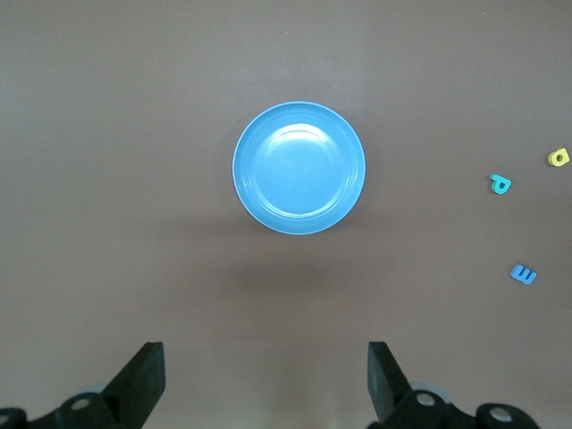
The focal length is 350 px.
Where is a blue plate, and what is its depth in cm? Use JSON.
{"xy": [298, 163], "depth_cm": 53.0}
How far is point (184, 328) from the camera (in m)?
0.589
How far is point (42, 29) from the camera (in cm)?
49.2
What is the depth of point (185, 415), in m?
0.623
